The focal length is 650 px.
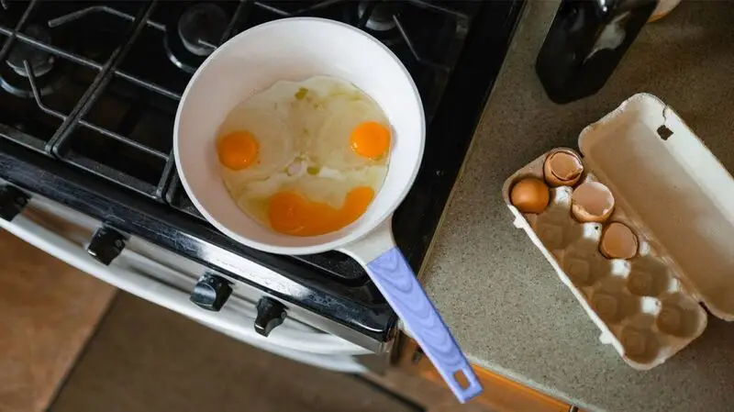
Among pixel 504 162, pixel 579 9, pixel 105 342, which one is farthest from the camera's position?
pixel 105 342

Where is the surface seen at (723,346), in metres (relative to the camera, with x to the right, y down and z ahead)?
(0.35, 0.14, 0.63)

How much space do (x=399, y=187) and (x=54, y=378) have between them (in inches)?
45.6

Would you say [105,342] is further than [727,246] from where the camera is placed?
Yes

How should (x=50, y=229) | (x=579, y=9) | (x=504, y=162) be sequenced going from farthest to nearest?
(x=50, y=229) > (x=504, y=162) > (x=579, y=9)

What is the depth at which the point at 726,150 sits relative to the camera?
690 mm

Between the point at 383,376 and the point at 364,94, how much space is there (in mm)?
828

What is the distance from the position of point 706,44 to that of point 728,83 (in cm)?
5

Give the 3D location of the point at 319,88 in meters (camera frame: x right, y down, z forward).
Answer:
(-0.05, -0.13, 0.72)

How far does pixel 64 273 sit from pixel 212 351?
1.29 feet

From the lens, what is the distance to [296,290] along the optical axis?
0.65 m

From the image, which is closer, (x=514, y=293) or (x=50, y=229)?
(x=514, y=293)

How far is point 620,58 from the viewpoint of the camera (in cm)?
65

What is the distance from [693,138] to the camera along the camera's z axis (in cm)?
63

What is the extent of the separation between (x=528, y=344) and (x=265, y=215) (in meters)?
0.29

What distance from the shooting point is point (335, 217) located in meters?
0.66

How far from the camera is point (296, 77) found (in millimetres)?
723

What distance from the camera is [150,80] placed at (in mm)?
753

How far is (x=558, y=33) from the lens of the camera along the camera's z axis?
2.07 ft

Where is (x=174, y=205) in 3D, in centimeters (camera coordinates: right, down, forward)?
(-20, 0, 66)

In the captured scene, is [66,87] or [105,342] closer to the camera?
[66,87]

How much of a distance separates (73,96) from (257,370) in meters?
0.83

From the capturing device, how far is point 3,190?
724 millimetres
